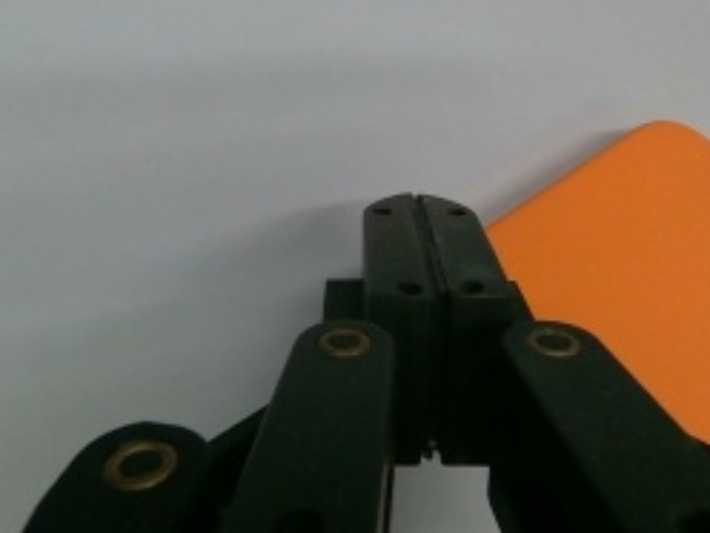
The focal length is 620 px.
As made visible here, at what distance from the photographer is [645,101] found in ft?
0.484

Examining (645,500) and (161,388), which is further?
(161,388)

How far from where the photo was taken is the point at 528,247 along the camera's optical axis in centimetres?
11.5

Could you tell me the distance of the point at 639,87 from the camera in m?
0.148

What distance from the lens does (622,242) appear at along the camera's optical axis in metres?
0.122

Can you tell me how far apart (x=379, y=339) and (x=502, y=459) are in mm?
22

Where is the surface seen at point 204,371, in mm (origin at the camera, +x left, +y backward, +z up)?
(25, -104, -17)

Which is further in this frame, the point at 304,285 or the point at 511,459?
the point at 304,285

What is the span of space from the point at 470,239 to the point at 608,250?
4.3 cm

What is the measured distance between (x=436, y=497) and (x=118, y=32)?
0.341ft

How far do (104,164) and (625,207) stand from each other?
0.102 metres

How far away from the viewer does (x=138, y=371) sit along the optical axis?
0.334ft

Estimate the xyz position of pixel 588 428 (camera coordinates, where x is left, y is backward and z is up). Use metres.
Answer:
(-0.023, -0.060, -0.016)

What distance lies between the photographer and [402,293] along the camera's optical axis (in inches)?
3.13

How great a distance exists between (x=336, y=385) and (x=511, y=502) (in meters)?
0.027

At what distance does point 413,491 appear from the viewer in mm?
107

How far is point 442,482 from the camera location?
10.6cm

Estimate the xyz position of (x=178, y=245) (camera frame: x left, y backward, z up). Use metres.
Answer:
(0.031, -0.110, 0.004)

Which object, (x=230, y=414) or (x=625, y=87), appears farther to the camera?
(x=625, y=87)

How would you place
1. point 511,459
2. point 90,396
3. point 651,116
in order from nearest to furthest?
point 511,459
point 90,396
point 651,116

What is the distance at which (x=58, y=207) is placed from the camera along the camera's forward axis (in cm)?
10.7

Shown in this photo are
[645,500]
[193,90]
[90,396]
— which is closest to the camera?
[645,500]
